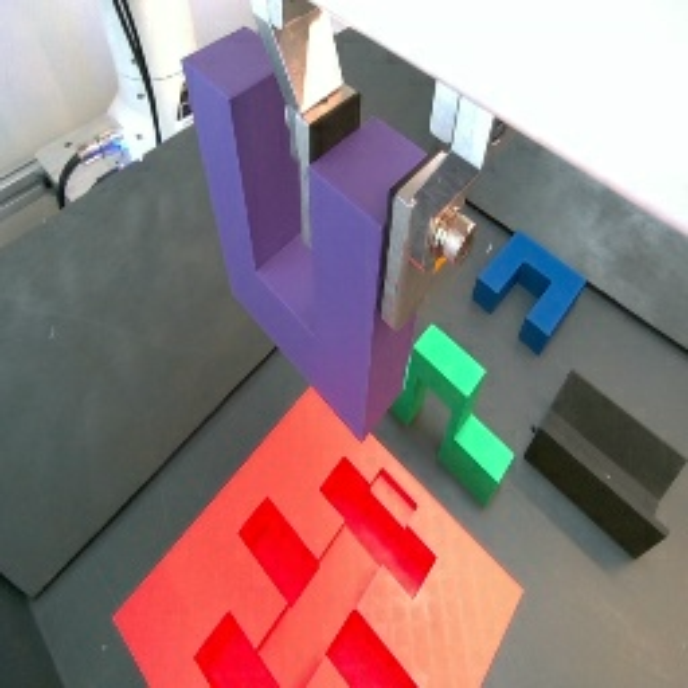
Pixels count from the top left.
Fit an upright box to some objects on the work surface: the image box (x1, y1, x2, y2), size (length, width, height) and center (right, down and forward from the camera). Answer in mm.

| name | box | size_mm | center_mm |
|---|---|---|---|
| green block | [438, 414, 513, 505] | [59, 34, 45] | [129, 89, 421] |

